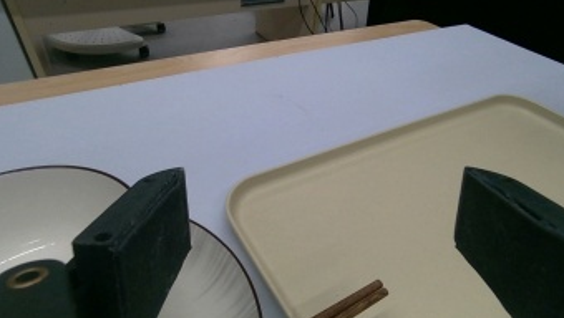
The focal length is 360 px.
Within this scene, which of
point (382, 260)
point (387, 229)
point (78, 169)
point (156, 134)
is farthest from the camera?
point (156, 134)

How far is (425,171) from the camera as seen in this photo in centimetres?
31.3

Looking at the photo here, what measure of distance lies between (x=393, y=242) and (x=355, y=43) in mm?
374

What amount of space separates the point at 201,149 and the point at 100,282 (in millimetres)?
262

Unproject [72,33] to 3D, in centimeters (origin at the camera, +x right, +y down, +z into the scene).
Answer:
(-99.0, -59.1, 171.2)

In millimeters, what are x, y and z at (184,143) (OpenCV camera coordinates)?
(-88, -14, 327)

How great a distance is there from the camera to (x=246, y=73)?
0.443 m

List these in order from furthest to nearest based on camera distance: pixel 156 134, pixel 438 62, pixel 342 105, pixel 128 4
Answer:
pixel 128 4
pixel 438 62
pixel 342 105
pixel 156 134

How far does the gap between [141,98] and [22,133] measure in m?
0.111

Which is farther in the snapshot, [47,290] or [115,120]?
[115,120]

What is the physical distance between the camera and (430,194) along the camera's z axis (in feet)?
0.954

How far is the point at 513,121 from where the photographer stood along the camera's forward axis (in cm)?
38.9

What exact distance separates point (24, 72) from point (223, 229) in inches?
50.91

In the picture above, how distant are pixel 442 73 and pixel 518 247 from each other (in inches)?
17.98

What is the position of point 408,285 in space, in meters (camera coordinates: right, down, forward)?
(0.080, 0.080, 0.223)

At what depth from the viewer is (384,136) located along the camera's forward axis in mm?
339

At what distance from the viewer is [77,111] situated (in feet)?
1.168

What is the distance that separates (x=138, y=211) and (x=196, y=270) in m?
0.149

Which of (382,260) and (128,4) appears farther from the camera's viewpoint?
(128,4)

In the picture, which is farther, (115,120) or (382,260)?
(115,120)

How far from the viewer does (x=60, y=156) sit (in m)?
0.302

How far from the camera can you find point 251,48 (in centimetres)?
54.8

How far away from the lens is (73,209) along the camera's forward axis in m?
0.190
